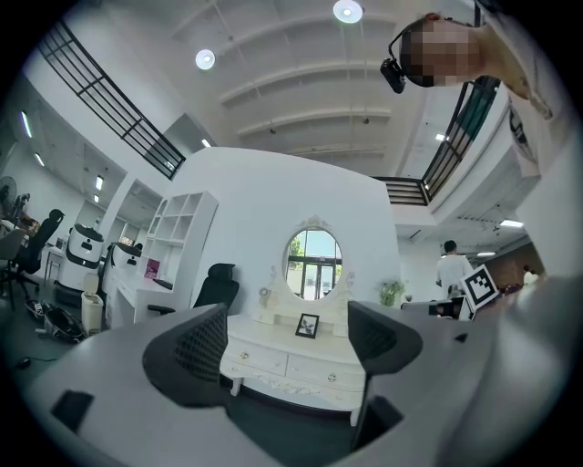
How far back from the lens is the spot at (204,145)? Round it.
approximately 381 centimetres
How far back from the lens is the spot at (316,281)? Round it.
approximately 101 centimetres
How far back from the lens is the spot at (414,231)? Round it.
approximately 219 centimetres
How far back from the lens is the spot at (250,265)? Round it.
approximately 119 centimetres
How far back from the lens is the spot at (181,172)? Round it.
approximately 254 centimetres
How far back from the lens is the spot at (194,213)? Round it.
approximately 131 centimetres
